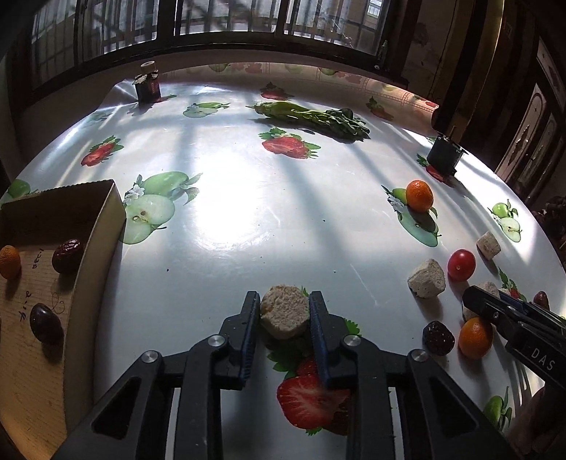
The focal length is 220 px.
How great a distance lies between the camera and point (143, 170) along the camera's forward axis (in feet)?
0.654

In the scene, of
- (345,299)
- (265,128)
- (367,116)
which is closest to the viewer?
(345,299)

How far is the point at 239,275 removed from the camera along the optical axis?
0.138 metres

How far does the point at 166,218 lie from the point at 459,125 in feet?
4.681

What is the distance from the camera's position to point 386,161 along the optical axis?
0.285m

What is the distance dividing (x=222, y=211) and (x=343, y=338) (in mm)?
132

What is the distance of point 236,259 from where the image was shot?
0.145m

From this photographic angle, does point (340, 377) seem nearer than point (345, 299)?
Yes

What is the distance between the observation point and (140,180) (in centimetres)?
18.7

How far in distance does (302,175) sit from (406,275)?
0.448 feet

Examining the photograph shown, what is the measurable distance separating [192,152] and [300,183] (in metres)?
0.128

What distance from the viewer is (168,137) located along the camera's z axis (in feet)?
0.828

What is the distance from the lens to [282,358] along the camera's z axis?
10.7cm

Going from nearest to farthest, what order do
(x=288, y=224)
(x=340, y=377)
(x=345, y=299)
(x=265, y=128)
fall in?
(x=340, y=377) → (x=345, y=299) → (x=288, y=224) → (x=265, y=128)

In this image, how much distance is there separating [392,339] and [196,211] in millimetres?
171

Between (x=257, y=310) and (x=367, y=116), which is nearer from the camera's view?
(x=257, y=310)

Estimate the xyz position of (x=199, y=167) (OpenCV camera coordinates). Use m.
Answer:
(-0.084, -0.063, 0.209)

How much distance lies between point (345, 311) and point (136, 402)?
122 mm

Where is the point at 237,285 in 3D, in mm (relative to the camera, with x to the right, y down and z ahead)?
(-28, 34, 133)

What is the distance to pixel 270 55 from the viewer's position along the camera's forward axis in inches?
33.37

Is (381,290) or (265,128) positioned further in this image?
(265,128)

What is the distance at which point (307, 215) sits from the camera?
0.599 feet

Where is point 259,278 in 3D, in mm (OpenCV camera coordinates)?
(-15, 30, 138)
